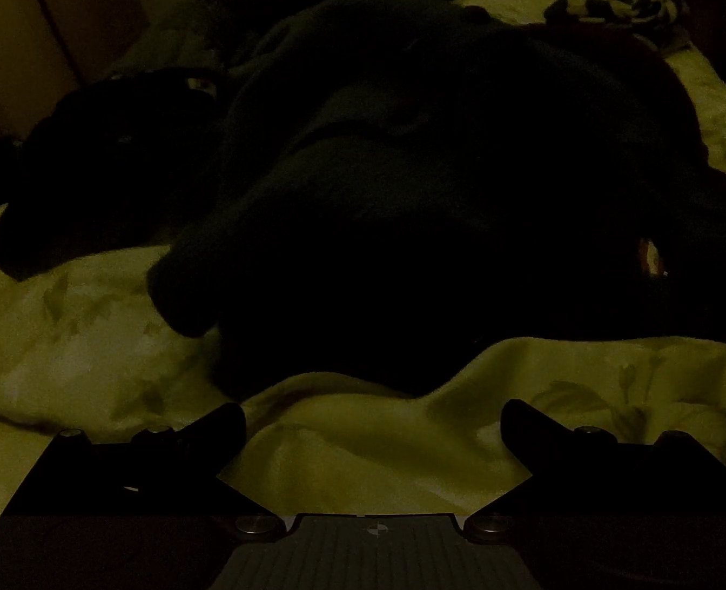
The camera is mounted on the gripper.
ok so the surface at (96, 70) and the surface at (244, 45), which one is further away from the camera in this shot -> the surface at (96, 70)
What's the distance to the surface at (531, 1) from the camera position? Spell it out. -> fifty-four centimetres
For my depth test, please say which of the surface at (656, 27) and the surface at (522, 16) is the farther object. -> the surface at (522, 16)
